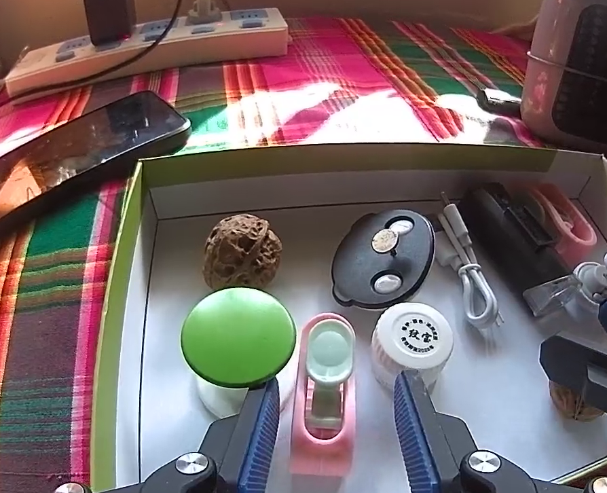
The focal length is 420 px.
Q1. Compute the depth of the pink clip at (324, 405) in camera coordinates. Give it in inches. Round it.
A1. 4 inches

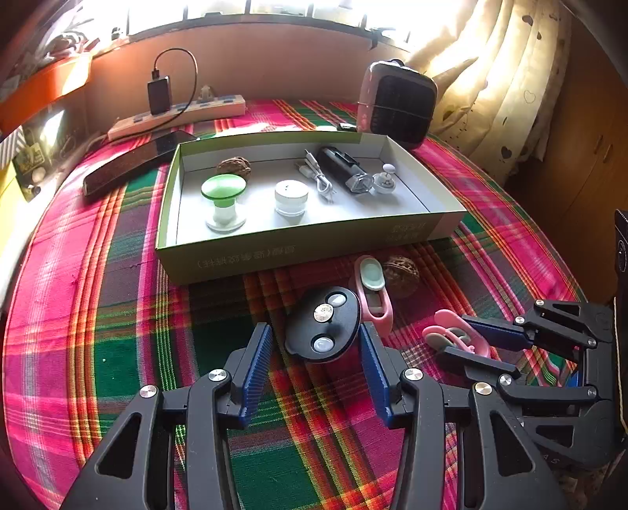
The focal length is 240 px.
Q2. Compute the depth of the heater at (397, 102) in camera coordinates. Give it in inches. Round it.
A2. 10 inches

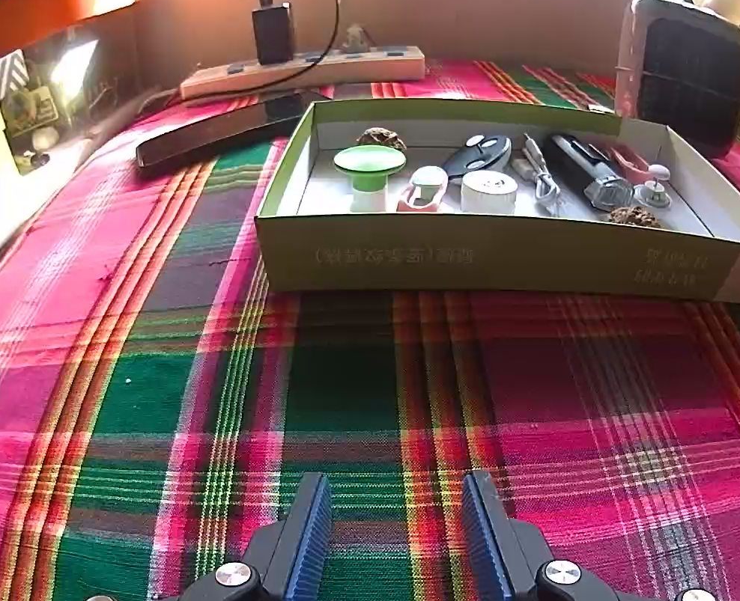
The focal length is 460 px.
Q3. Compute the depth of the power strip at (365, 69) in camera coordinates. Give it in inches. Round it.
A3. 17 inches

